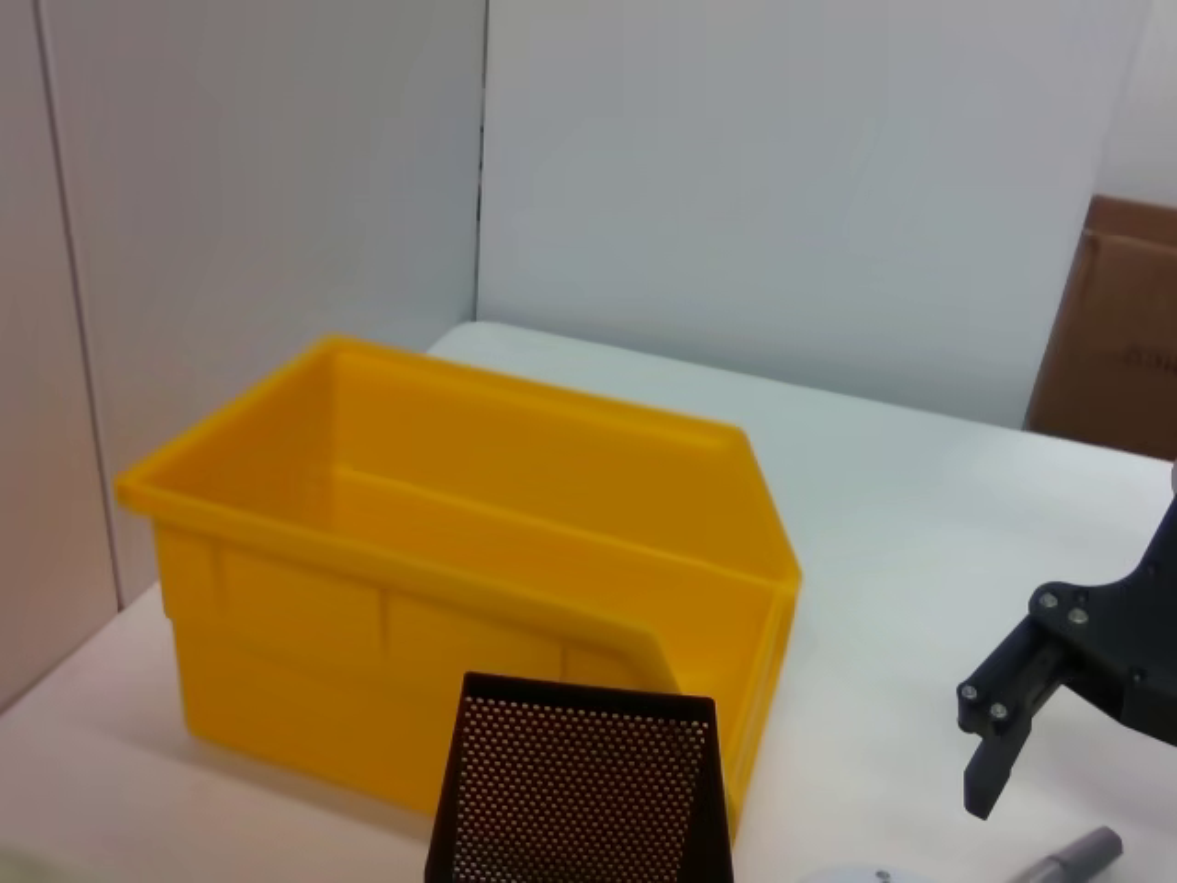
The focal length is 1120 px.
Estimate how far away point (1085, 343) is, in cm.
238.3
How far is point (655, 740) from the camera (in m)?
0.32
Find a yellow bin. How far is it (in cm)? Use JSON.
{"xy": [394, 523], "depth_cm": 49.5}
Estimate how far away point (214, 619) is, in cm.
38.7
